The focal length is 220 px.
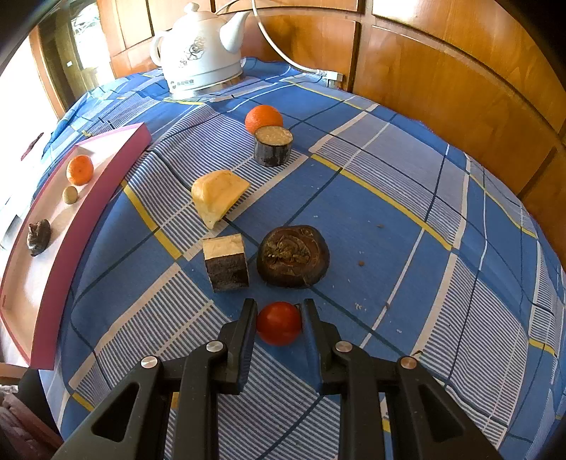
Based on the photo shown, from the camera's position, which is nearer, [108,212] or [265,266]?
[265,266]

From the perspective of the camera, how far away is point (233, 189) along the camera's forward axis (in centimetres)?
15.1

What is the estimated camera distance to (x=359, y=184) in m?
0.18

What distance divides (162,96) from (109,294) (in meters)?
0.42

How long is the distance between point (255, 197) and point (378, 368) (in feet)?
0.50

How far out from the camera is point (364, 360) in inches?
2.67

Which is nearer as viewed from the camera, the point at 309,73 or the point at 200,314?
the point at 200,314

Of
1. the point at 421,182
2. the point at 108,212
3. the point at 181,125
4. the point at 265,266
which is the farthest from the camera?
the point at 181,125

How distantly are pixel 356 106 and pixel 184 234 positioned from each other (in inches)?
11.72

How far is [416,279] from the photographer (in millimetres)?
142

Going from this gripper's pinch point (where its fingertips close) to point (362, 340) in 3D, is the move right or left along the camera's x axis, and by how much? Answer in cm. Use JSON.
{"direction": "right", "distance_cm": 5.3}

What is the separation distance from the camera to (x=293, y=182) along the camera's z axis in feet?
0.61

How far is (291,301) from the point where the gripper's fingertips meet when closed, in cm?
1.1

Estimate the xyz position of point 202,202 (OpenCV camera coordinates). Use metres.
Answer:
(-0.052, -0.031, 0.143)

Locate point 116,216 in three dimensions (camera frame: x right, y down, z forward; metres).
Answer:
(-0.139, -0.026, 0.149)

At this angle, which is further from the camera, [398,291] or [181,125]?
[181,125]

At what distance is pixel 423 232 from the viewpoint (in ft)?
0.53

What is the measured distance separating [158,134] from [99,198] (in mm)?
128

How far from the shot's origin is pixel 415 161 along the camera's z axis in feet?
0.67

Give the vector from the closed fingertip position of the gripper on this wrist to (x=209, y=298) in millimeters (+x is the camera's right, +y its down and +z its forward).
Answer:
(-46, -3, 6)

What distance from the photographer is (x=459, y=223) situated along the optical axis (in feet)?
0.54

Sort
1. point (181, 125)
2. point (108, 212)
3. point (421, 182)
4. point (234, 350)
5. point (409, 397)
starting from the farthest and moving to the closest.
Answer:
point (181, 125) > point (421, 182) > point (108, 212) > point (234, 350) > point (409, 397)

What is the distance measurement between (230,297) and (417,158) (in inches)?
9.94

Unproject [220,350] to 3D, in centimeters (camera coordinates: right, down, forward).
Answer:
(-2.3, 4.0, 7.6)

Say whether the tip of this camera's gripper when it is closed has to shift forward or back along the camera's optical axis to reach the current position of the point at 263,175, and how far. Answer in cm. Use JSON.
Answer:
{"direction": "forward", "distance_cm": 6.0}

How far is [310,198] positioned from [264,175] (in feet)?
0.15

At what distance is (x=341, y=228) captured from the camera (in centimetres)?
16.3
